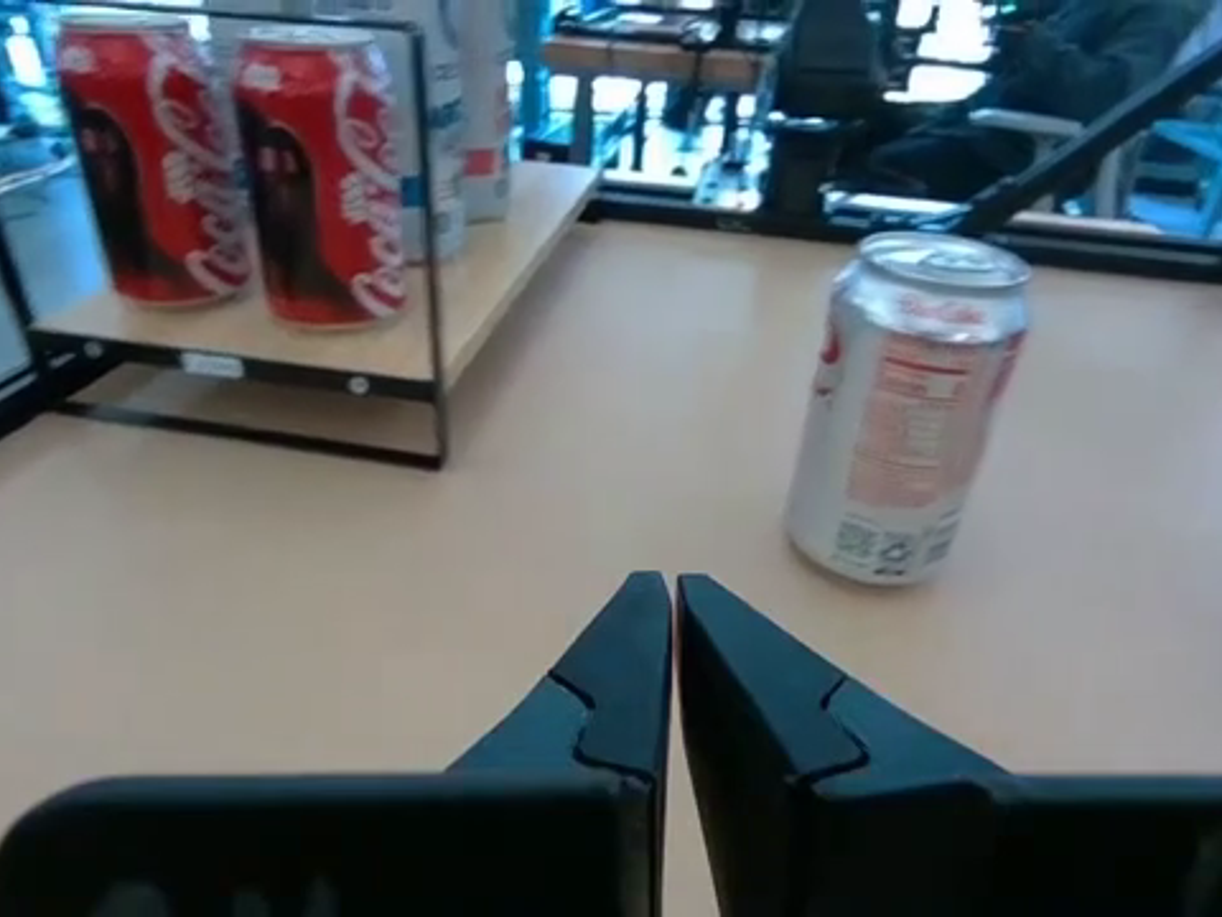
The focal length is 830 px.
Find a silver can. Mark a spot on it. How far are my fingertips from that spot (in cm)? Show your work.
Where the fingertips would meet: at (669, 611), depth ≈ 11.0 cm
Silver can: at (907, 406), depth ≈ 27.6 cm
Forward = object depth - fingertip depth = 27.6 - 11.0 = 16.6 cm
Right of the fingertips ≈ 9.5 cm
Down from the fingertips ≈ -3.9 cm
Straight-line distance = sqrt(forward^2 + right^2 + down^2) = sqrt(16.6^2 + 9.5^2 + (-3.9)^2) = 19.5 cm
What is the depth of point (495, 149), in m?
0.51
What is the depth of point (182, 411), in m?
0.41
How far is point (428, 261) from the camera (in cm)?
32.6
